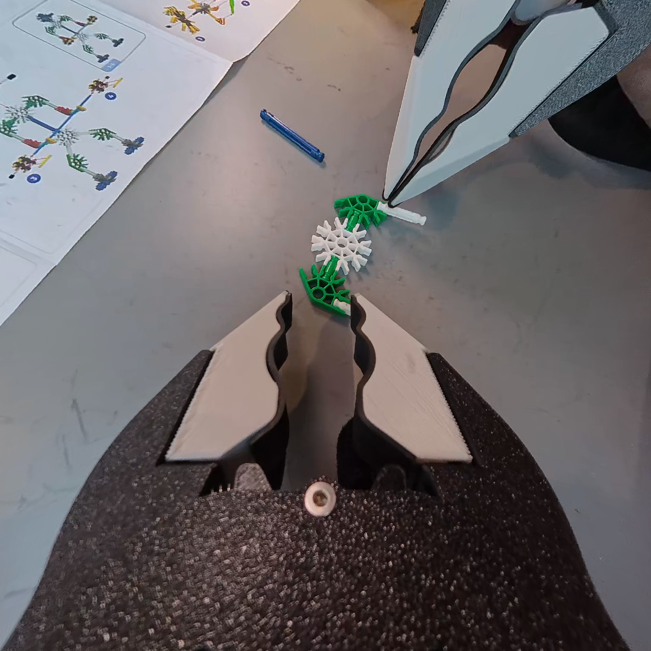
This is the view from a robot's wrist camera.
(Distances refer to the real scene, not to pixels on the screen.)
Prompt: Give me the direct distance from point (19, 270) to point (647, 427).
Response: About 37.7 centimetres.

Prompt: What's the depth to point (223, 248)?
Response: Approximately 16.6 centimetres.

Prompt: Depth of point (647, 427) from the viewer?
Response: 17.1 centimetres, roughly.

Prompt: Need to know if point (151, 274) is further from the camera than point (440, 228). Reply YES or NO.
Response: NO.

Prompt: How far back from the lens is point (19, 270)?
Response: Approximately 14.5 centimetres.

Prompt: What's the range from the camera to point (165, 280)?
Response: It's roughly 15.6 centimetres from the lens.

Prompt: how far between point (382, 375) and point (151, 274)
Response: approx 14.3 centimetres

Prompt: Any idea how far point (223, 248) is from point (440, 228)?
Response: Around 14.8 centimetres.

